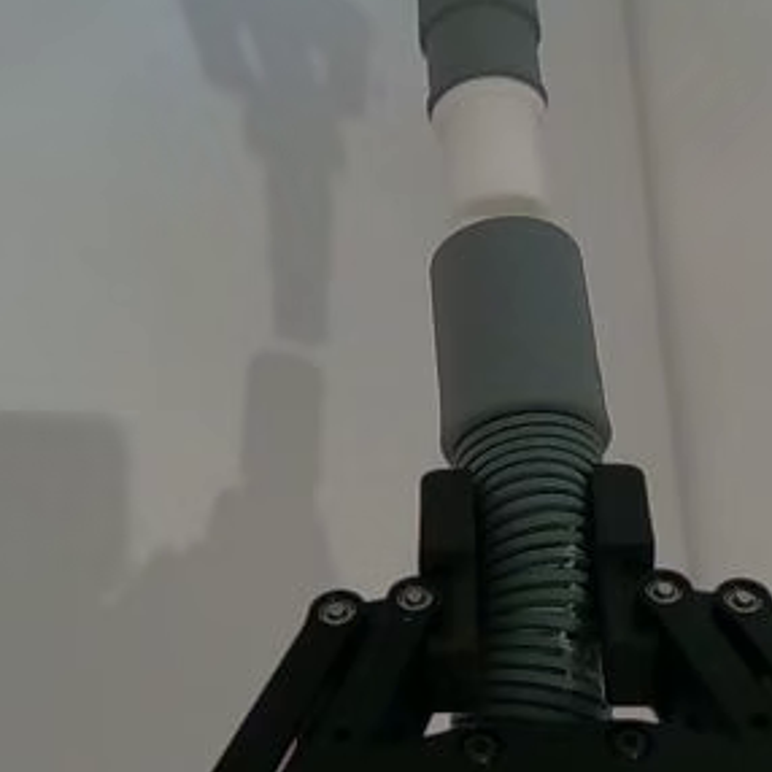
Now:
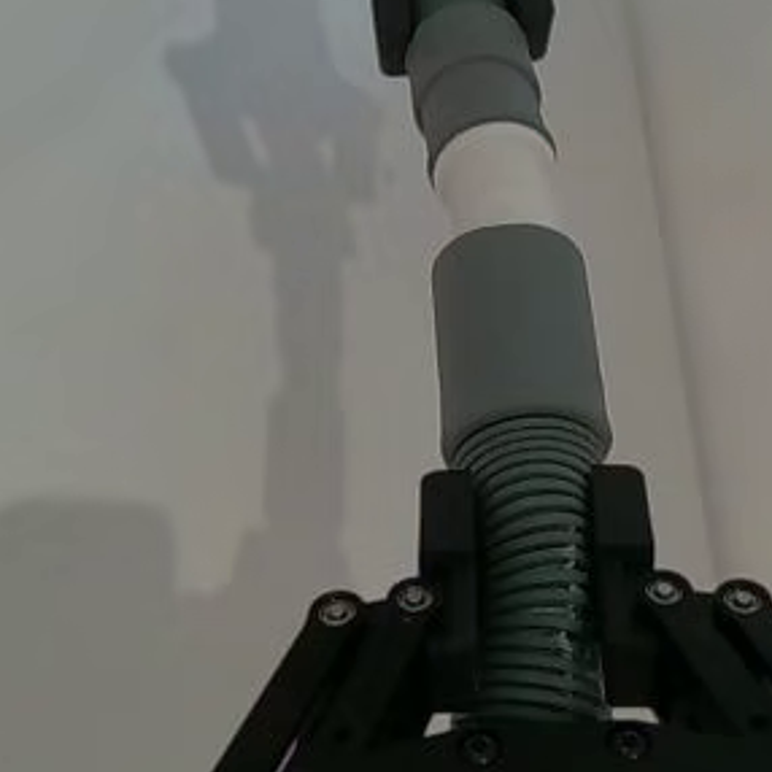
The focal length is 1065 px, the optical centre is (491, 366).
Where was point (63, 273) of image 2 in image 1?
[58, 178]
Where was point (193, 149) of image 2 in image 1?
[187, 58]
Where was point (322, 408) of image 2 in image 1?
[310, 322]
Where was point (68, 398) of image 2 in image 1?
[63, 301]
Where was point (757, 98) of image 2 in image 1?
[746, 31]
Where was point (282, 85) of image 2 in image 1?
out of view
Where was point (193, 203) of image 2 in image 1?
[187, 113]
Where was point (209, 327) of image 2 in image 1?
[201, 238]
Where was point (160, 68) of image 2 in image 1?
out of view
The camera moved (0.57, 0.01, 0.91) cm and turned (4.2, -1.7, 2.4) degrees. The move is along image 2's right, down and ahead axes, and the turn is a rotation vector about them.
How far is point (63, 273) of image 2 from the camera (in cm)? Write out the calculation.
Match in image 1: (58, 178)
Lens distortion: small
With the camera's turn undone = (58, 178) rotated by (-4.2, 1.7, -2.4) degrees = (93, 276)
Shift in x = 93 - 63 = 30 px
Pixels from centre = 93 - 491 = -398 px
Depth = (focal length * move right - pixels from centre * move ahead) / shift = (1065 * 0.57 - (-398) * 0.91) / 30 = (607.05 - (-362.18)) / 30 = 969.23 / 30 = 32.3 cm
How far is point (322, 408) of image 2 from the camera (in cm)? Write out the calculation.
Match in image 1: (310, 322)
Lens distortion: small
With the camera's turn undone = (310, 322) rotated by (-4.2, 1.7, -2.4) degrees = (342, 407)
Shift in x = 342 - 322 = 20 px
Pixels from centre = 342 - 491 = -149 px
Depth = (focal length * move right - pixels from centre * move ahead) / shift = (1065 * 0.57 - (-149) * 0.91) / 20 = (607.05 - (-135.59)) / 20 = 742.64 / 20 = 37.1 cm
